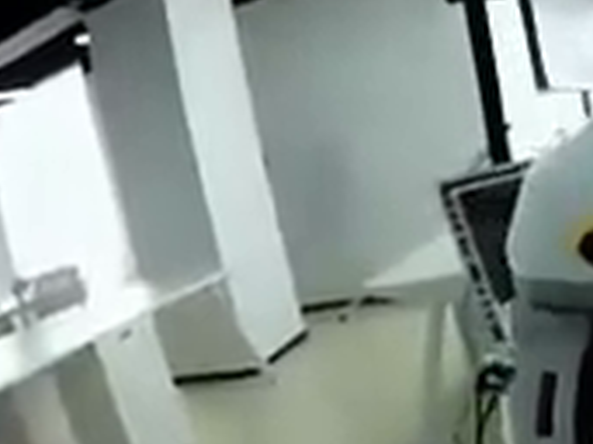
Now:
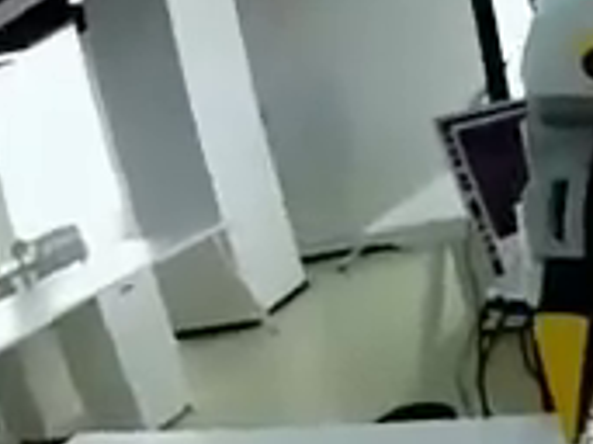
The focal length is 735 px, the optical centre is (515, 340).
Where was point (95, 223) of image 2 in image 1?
[96, 265]
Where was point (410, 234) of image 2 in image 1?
[410, 289]
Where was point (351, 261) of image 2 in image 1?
[352, 312]
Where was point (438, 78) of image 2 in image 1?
[440, 131]
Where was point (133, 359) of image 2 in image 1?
[130, 405]
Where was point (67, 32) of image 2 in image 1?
[73, 72]
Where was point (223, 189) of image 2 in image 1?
[224, 236]
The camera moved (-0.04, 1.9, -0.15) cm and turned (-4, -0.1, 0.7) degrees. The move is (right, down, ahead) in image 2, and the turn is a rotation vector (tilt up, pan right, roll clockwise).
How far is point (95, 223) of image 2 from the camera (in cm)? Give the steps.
Match in image 1: (96, 265)
Lens distortion: too large to triangulate
Depth by eye ≈ 486.4 cm
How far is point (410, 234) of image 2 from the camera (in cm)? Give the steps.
Match in image 1: (410, 289)
Lens distortion: small
With the camera's turn undone = (410, 289) rotated by (4, 0.1, -0.7) degrees = (410, 238)
Disparity in y = 238 - 234 = 4 px, too small to triangulate
Depth by eye ≈ 240.8 cm
